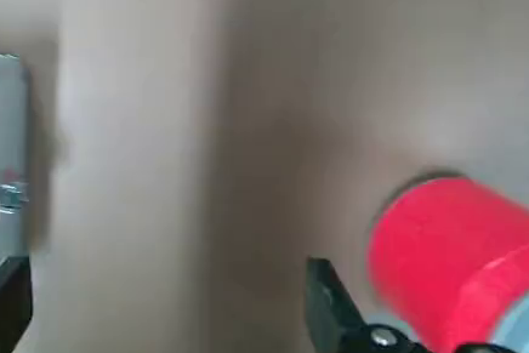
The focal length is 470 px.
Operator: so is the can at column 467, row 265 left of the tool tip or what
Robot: No
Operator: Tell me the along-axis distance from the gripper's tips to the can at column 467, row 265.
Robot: That'd be 243 mm.
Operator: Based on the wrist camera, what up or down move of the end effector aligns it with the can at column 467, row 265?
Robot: I'd say 113 mm down.
